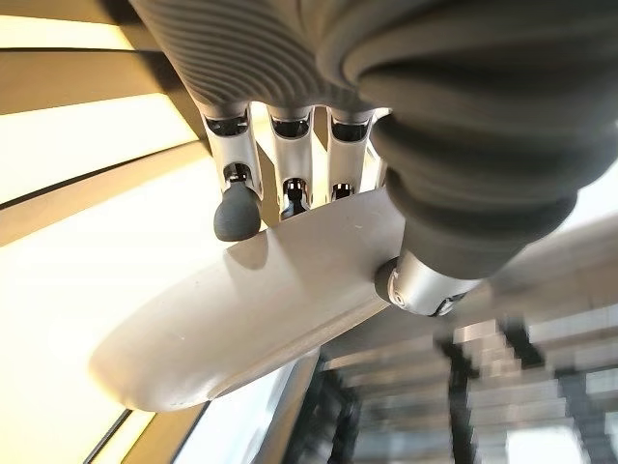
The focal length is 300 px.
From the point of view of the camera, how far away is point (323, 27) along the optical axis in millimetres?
56

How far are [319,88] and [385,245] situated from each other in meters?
0.067

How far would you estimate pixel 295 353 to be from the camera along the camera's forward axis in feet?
0.513

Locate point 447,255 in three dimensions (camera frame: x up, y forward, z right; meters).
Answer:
(-0.002, 0.077, 0.033)

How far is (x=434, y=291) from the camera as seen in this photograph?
9.5cm

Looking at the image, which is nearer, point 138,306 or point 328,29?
point 328,29

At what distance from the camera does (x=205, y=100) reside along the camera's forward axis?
3.98 inches

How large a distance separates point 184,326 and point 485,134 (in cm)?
11.3

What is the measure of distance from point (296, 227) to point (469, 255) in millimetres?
67

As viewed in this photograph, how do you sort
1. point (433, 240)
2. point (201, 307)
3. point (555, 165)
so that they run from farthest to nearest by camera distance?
point (201, 307)
point (433, 240)
point (555, 165)

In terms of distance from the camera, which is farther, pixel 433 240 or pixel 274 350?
pixel 274 350

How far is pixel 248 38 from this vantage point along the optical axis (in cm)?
7.0

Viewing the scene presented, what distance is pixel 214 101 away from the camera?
101 mm

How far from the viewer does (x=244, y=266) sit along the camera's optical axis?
11.9cm

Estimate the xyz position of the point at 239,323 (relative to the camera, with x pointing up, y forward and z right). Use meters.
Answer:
(-0.029, 0.119, -0.030)

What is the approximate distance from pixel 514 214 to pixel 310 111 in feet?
0.338

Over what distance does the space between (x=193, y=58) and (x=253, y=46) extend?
1.9 centimetres

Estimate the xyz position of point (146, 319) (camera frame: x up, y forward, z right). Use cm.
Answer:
(-2.7, 11.6, -6.5)

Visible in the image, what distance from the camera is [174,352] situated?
0.384 ft

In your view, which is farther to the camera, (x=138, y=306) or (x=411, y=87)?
(x=138, y=306)

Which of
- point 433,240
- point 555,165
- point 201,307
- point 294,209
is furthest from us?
point 294,209

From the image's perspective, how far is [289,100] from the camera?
94 mm
